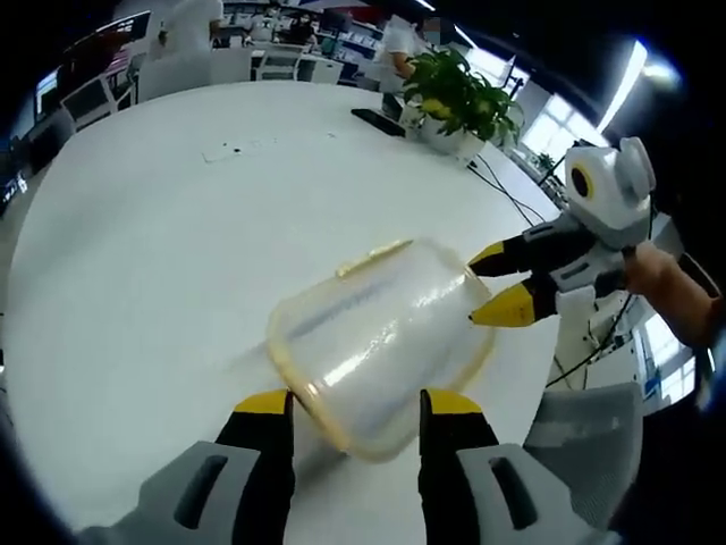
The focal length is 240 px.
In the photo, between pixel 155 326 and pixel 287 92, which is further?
pixel 287 92

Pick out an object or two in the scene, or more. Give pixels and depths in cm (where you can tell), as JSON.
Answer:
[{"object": "potted plant", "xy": [454, 97], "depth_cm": 47.0}, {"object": "clear plastic container", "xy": [381, 341]}, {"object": "grey chair", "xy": [590, 420]}, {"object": "round white table", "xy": [148, 261]}]

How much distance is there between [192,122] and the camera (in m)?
0.328

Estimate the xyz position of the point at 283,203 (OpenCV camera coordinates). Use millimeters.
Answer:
(-92, -93, 270)

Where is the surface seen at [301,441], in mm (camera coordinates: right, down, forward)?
(-43, 118, 145)

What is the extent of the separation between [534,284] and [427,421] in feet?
0.392

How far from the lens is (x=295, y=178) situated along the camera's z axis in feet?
1.004

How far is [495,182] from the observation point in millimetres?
683

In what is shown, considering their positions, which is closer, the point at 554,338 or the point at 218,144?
the point at 218,144

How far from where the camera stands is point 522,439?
0.651ft

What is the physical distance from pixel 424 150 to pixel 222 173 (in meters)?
0.524

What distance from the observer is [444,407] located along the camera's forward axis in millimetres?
89

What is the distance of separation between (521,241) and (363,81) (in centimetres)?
162.4

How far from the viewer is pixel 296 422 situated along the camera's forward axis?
0.151 meters

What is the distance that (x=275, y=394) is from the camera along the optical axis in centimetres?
9.6

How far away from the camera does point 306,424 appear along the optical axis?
153mm

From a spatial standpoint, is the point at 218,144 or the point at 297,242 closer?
the point at 297,242

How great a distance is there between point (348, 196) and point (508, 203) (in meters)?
0.573
